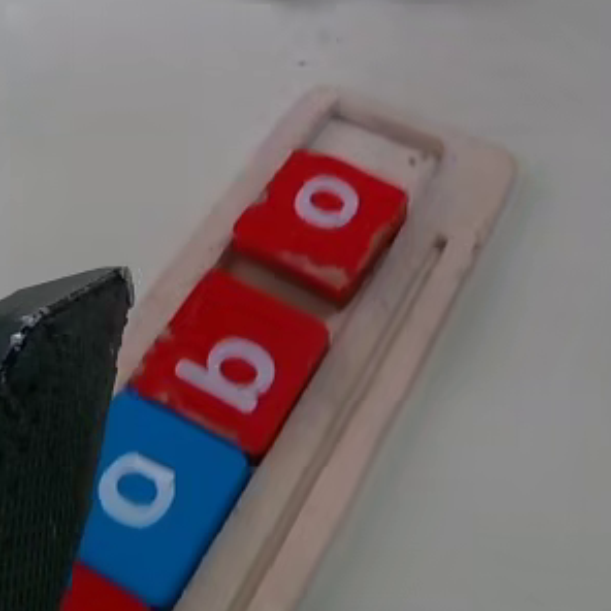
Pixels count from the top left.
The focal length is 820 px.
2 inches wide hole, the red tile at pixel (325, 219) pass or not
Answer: yes
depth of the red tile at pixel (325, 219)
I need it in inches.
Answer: 7.3 inches
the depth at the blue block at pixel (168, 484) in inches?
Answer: 5.9 inches
